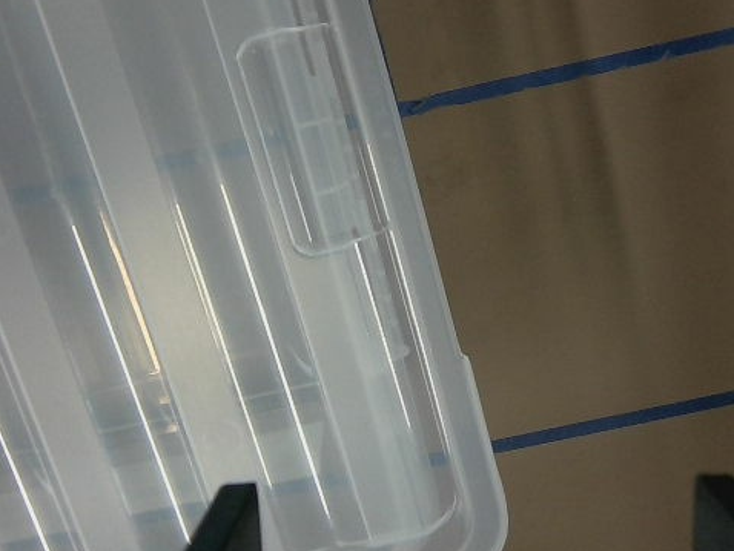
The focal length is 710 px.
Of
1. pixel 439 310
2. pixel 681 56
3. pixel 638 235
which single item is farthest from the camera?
pixel 638 235

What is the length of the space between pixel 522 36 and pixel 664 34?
0.088 m

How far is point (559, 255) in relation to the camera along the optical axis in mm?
464

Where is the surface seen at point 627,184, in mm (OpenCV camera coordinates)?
(168, -59, 450)

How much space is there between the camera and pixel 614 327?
1.559 feet

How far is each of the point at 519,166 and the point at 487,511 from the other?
0.235m

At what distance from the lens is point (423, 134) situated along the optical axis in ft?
1.474

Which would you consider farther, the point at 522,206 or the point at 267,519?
the point at 522,206

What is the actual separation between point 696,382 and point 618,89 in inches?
8.22

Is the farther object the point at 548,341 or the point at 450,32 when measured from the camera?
the point at 548,341

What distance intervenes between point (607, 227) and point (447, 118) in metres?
0.127

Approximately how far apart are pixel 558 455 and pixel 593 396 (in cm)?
5.0

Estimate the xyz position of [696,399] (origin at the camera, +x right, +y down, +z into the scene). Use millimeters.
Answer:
(228, 87, 486)

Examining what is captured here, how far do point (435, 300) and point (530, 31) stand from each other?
237mm

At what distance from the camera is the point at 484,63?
436 millimetres

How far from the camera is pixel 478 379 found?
490 mm

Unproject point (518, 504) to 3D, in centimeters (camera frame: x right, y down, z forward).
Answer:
(10.8, 16.3, 51.3)

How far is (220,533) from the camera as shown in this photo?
12.9 cm

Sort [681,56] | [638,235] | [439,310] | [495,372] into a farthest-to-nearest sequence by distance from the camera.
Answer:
1. [495,372]
2. [638,235]
3. [681,56]
4. [439,310]

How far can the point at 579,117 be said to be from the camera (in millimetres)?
441

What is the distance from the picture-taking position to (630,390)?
0.486 metres

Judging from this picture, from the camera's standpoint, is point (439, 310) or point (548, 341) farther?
point (548, 341)

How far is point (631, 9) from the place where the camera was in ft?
1.386
